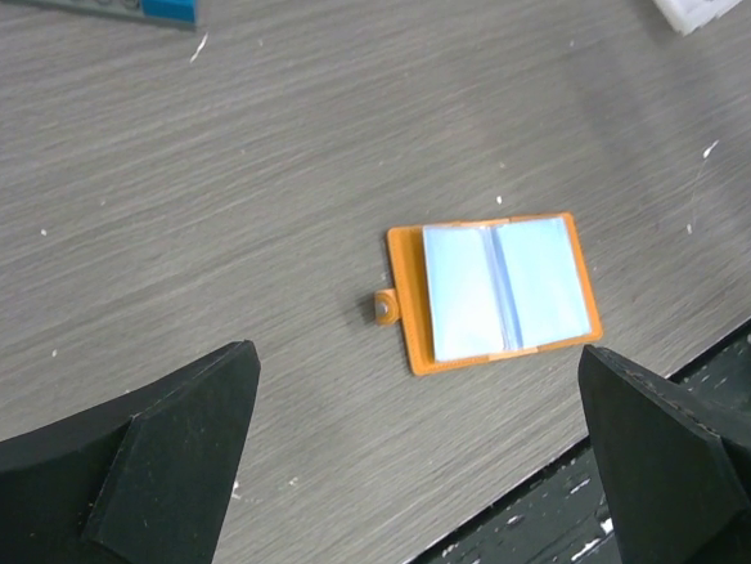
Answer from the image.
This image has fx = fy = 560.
Query: Does the TCP fall short of the tan-orange bifold card holder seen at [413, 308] after 9 inches along its heading? Return a boolean.
Result: False
Query: Which direction and how far sideways to align the fingertips with the tan-orange bifold card holder?
Result: Left 0.2 inches.
